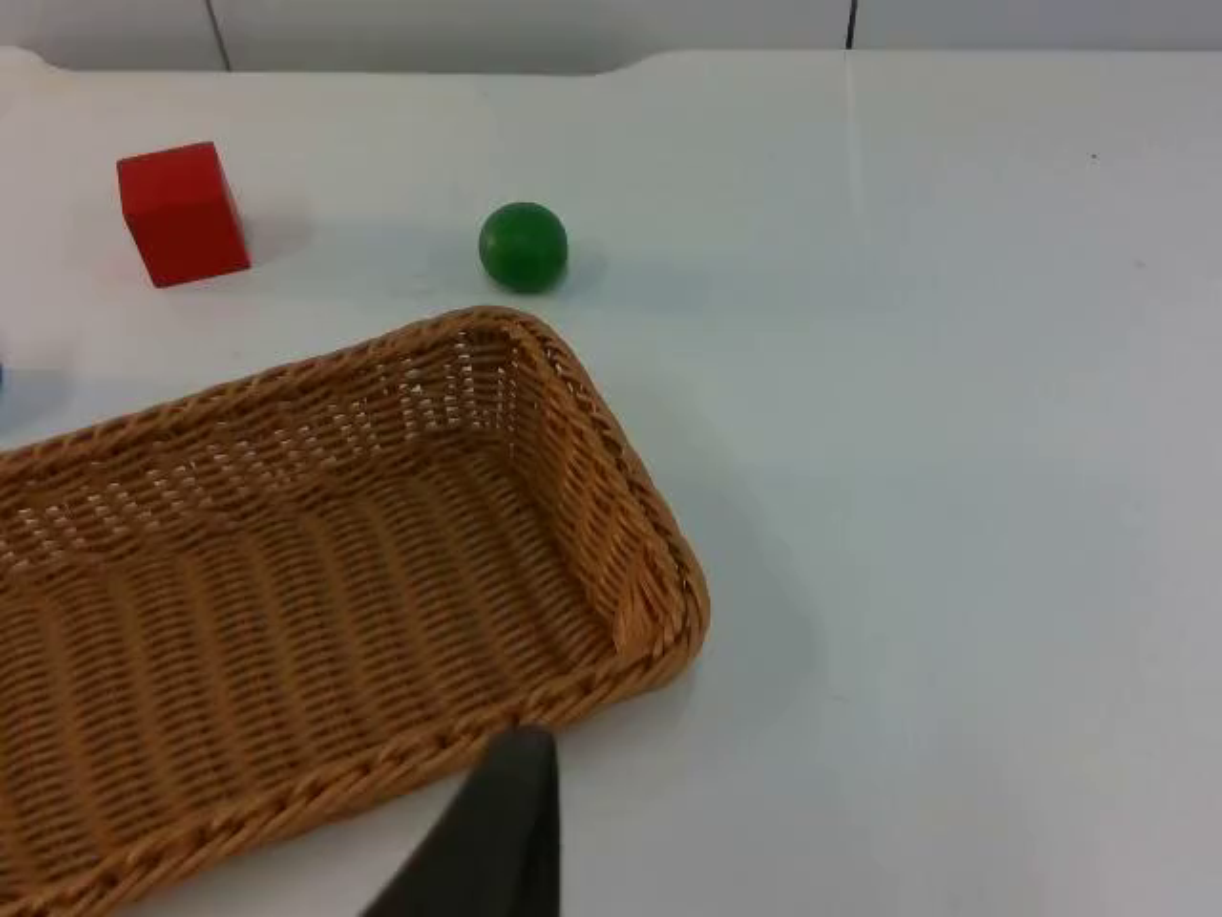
Depth of the basket from the viewer? Roughly is fine.
=> 42 centimetres
Could you estimate how far the ball is from the camera? Roughly is fine.
=> 57 centimetres
What is the distance between the basket at (x=631, y=497) and the ball at (x=520, y=247), measured point to point? Roughly is fine.
=> 20 centimetres
Planning a pinch grasp on the ball: how wide is it? Roughly is fine.
=> 4 centimetres
